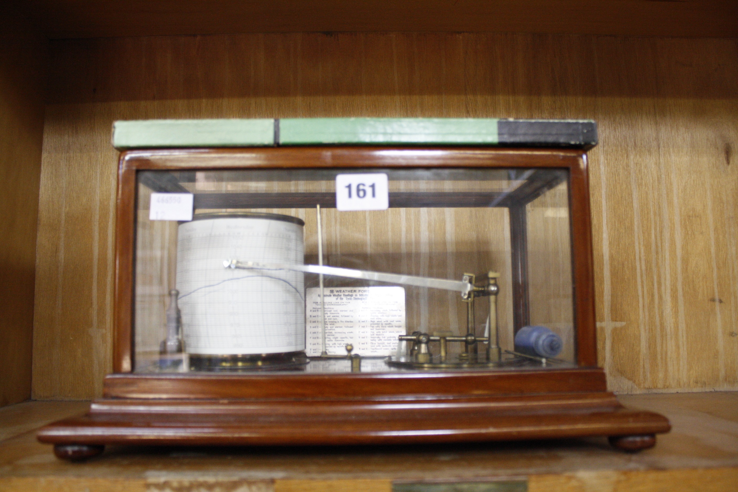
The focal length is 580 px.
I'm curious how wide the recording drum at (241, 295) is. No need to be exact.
Approximately 10 centimetres.

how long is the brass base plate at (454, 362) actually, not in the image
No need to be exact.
About 9 centimetres, I think.

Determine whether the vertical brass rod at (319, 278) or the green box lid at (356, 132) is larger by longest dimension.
I think the green box lid.

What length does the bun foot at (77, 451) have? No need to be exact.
3 centimetres.

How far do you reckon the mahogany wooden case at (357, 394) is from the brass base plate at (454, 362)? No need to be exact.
The distance is about 7 centimetres.

